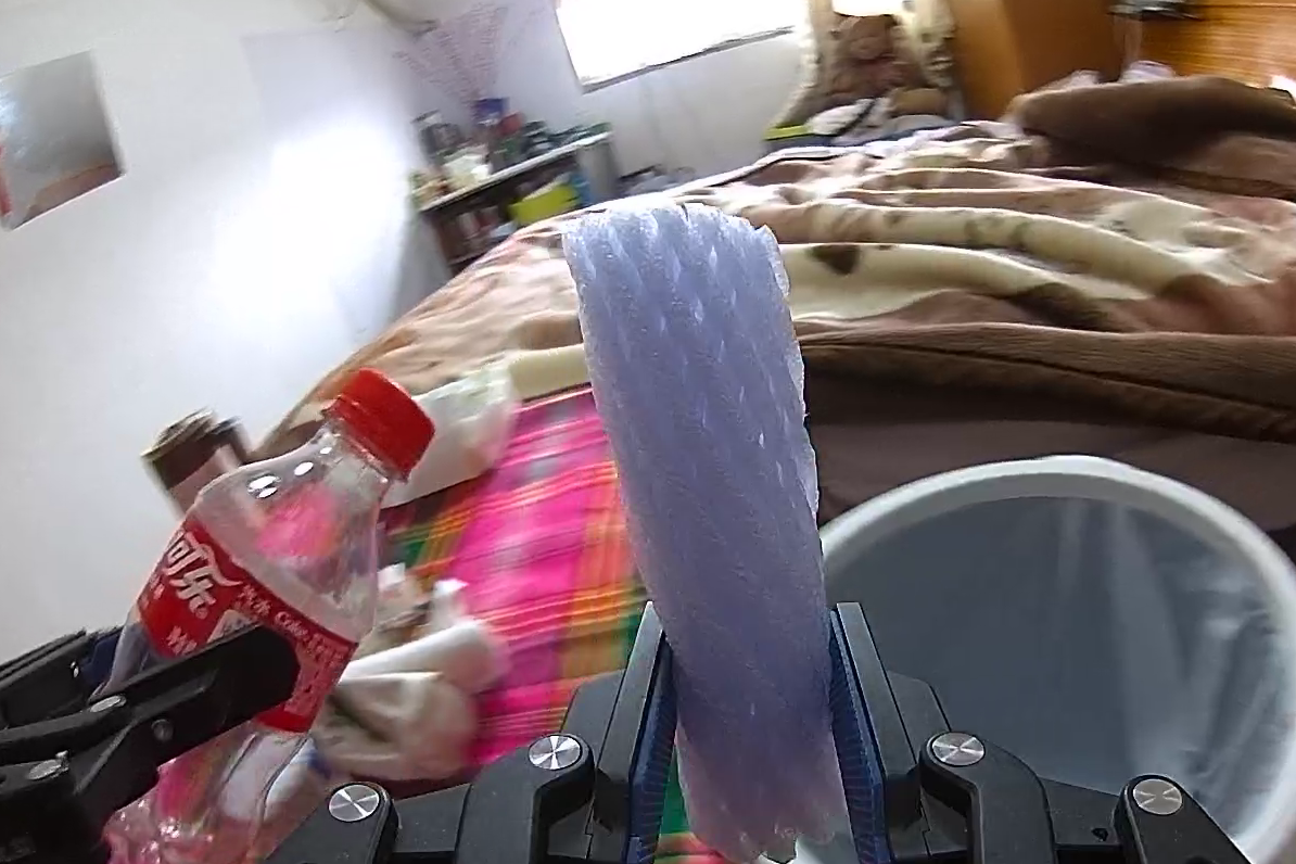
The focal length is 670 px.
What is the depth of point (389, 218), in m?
2.096
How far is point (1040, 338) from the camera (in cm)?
50.9
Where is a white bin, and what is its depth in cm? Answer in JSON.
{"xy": [1292, 609], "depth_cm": 18.7}
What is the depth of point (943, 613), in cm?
32.5
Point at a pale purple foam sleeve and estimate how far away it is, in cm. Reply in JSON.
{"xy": [706, 500], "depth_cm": 9.5}
